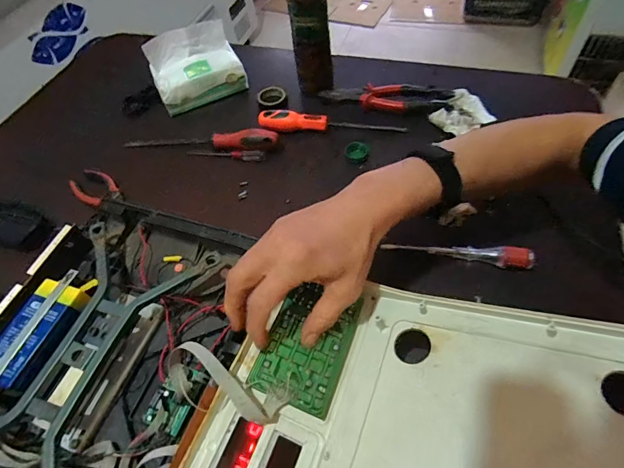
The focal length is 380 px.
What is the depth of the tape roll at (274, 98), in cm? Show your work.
Edge pixels: (256, 98), (288, 98)
Physical size parallel to the image plane ≈ 5.3 cm
Apparent size = 288 - 256 = 32 px
Depth = focal length · physical size / apparent size = 380 · 5.3 / 32 = 62.9 cm
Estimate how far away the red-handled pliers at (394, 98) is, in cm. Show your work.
Edge pixels: (319, 97), (454, 97)
Physical size parallel to the image plane ≈ 21.2 cm
Apparent size = 454 - 319 = 135 px
Depth = focal length · physical size / apparent size = 380 · 21.2 / 135 = 59.7 cm
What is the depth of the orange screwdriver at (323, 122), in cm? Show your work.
Edge pixels: (262, 127), (405, 127)
Physical size parallel to the image plane ≈ 21.7 cm
Apparent size = 405 - 262 = 143 px
Depth = focal length · physical size / apparent size = 380 · 21.7 / 143 = 57.7 cm
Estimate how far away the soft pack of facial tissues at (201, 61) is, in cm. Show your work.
Edge pixels: (153, 83), (235, 53)
Physical size parallel to the image plane ≈ 14.5 cm
Apparent size = √((235 - 153)² + (83 - 53)²) = 87 px
Depth = focal length · physical size / apparent size = 380 · 14.5 / 87 = 63.3 cm
